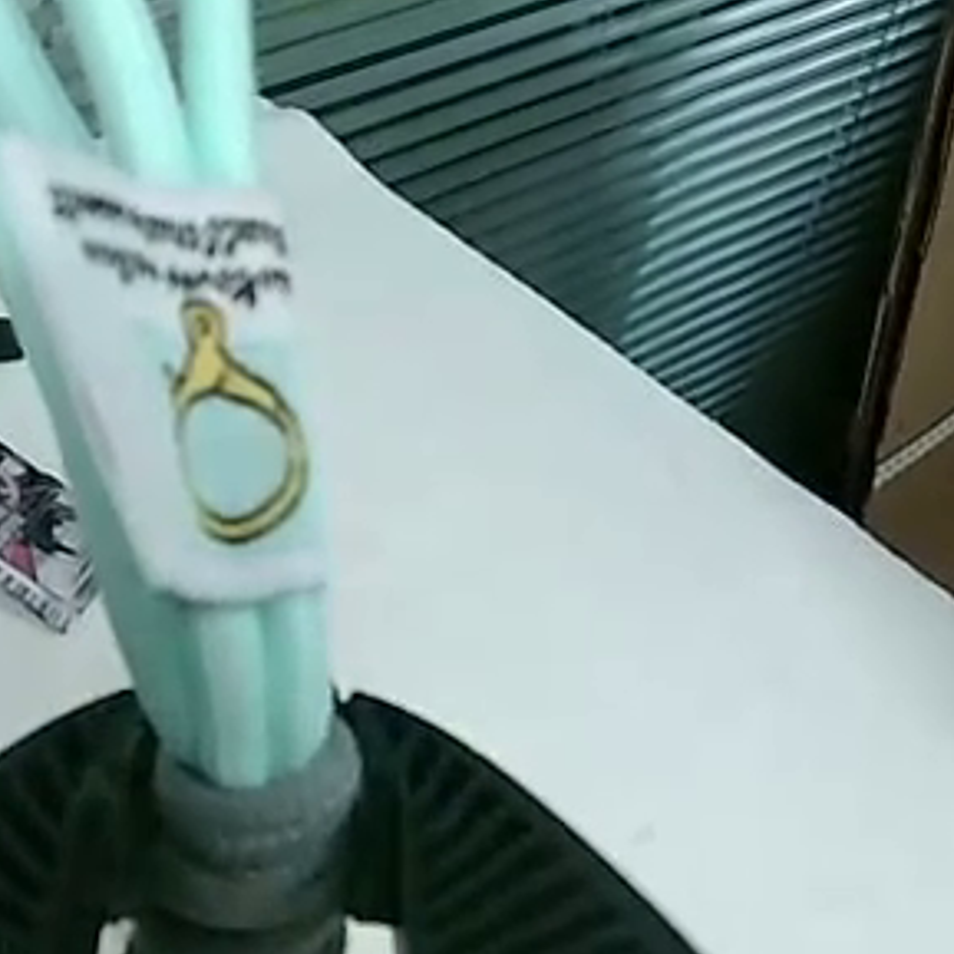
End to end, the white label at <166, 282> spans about 3.1 centimetres.
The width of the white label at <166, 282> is 1.7 centimetres.
